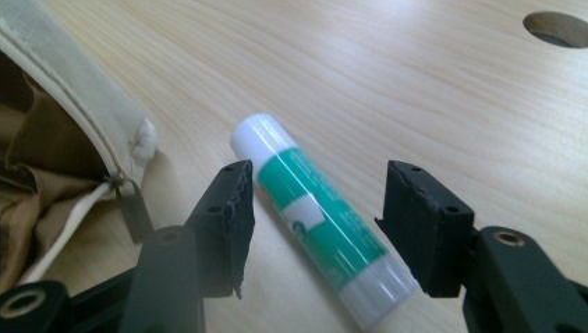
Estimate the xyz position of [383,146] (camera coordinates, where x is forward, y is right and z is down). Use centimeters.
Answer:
(16.4, 4.9, -1.1)

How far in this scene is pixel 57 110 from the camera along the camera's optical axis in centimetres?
9.5

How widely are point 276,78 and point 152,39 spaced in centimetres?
10.8

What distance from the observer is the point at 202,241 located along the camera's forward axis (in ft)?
0.232

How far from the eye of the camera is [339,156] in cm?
16.1

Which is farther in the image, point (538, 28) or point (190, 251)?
point (538, 28)

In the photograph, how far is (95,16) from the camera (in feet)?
0.817

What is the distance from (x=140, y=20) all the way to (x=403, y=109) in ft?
0.717

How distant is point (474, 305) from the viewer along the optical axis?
68mm

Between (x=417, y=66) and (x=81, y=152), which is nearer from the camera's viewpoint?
(x=81, y=152)

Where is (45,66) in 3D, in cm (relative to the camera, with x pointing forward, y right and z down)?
(8.6, -7.1, -2.9)

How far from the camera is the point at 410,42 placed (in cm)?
22.1

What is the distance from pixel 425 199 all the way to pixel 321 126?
0.104 m

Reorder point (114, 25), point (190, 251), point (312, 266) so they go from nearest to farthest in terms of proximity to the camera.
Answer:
point (190, 251)
point (312, 266)
point (114, 25)

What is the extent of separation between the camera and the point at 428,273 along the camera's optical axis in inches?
2.99

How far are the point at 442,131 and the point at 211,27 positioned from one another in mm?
186

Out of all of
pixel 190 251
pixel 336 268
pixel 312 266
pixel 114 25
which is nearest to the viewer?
pixel 190 251

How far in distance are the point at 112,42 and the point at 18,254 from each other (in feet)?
0.604

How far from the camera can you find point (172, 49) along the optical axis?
0.721 feet

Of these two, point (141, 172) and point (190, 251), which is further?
point (141, 172)

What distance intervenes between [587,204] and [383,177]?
0.095m

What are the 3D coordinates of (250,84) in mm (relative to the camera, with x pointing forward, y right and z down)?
(196, -28, -53)

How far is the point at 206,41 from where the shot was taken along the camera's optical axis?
0.226 metres
